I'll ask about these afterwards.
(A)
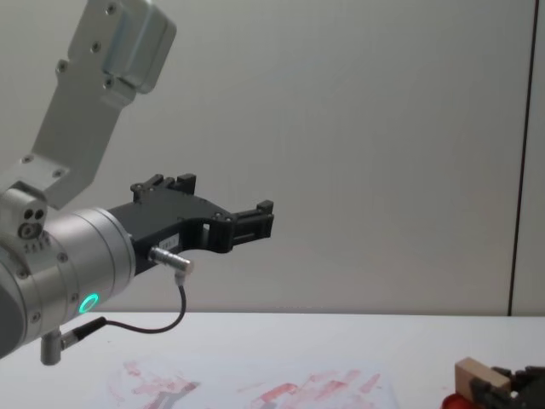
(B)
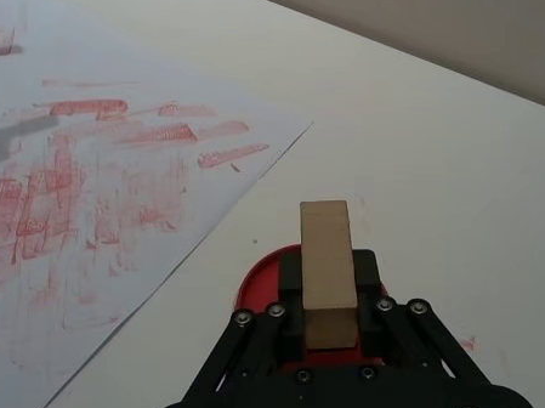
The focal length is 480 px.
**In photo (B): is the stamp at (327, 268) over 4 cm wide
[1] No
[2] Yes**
1

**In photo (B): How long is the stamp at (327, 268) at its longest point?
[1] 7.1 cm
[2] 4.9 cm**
2

